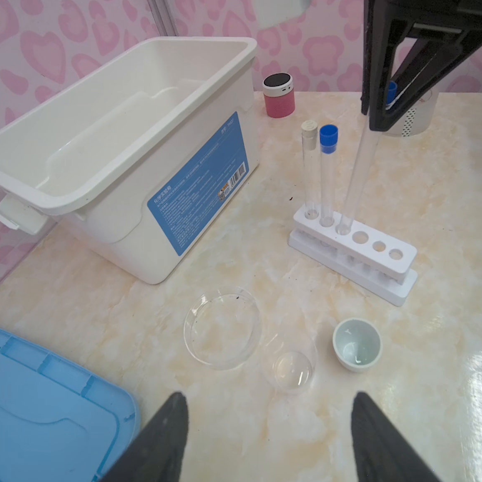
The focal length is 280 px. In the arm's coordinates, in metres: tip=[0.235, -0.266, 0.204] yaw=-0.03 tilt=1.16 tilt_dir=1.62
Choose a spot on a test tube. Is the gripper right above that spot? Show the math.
Test tube: at (328, 133)
Spot straight below the gripper: (304, 460)
Offset right in the picture ≈ 0.051 m
Offset up in the picture ≈ 0.199 m
Picture right, in the arm's axes = (cos(yaw), sin(yaw)) = (cos(-0.03), sin(-0.03)) = (1.000, -0.030)
Picture up, in the arm's axes = (-sin(yaw), cos(yaw)) = (0.030, 1.000)
Move = offset right * picture right + offset up * picture up = 0.051 * (1.000, -0.030) + 0.199 * (0.030, 1.000) = (0.057, 0.197) m
Target = tip + move = (0.235, -0.266) + (0.057, 0.197) = (0.292, -0.069) m
Length of the move = sqrt(0.057^2 + 0.197^2) = 0.205 m
Lined up (within 0.02 m)? 0.205 >= 0.02, so no
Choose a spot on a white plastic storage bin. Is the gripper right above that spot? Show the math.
White plastic storage bin: at (131, 156)
Spot straight below the gripper: (304, 460)
Offset right in the picture ≈ -0.128 m
Offset up in the picture ≈ 0.207 m
Picture right, in the arm's axes = (cos(yaw), sin(yaw)) = (cos(-0.03), sin(-0.03)) = (1.000, -0.030)
Picture up, in the arm's axes = (-sin(yaw), cos(yaw)) = (0.030, 1.000)
Move = offset right * picture right + offset up * picture up = -0.128 * (1.000, -0.030) + 0.207 * (0.030, 1.000) = (-0.122, 0.211) m
Target = tip + move = (0.235, -0.266) + (-0.122, 0.211) = (0.113, -0.055) m
Length of the move = sqrt((-0.122)^2 + 0.211^2) = 0.244 m
Lined up (within 0.02 m)? 0.244 >= 0.02, so no
